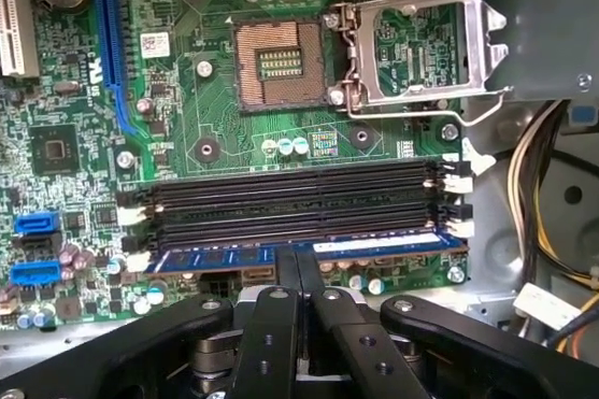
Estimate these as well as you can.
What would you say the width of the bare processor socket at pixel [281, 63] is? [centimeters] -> approximately 3.9 cm
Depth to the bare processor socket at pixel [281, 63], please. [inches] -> approximately 7.8 in
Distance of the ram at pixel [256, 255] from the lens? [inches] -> approximately 7.4 in
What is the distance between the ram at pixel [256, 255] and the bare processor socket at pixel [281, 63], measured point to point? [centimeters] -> approximately 8.8 cm
